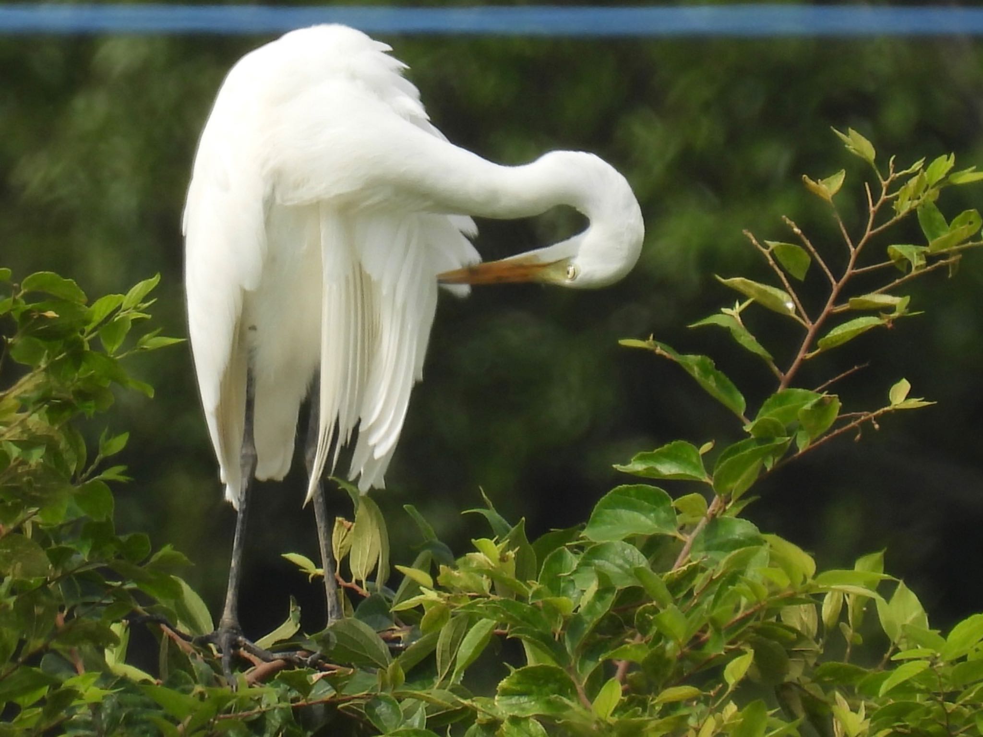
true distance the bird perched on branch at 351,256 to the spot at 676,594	83 centimeters
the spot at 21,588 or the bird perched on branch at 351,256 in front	the spot at 21,588
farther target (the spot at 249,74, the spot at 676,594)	the spot at 249,74
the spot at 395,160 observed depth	228 centimeters
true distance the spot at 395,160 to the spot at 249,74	22 centimeters
